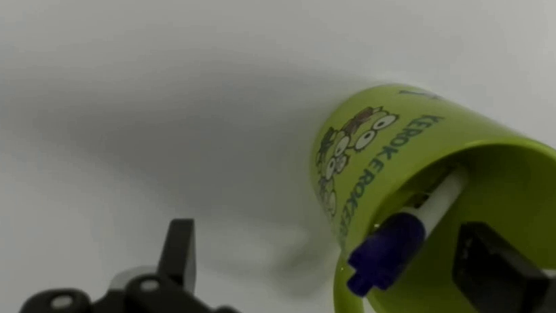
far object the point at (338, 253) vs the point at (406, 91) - The point at (338, 253)
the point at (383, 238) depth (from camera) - 0.172 m
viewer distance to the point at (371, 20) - 0.248 m
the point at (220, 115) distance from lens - 0.252 m
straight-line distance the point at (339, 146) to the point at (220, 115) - 0.064 m
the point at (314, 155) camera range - 0.257 m
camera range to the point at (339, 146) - 0.229 m
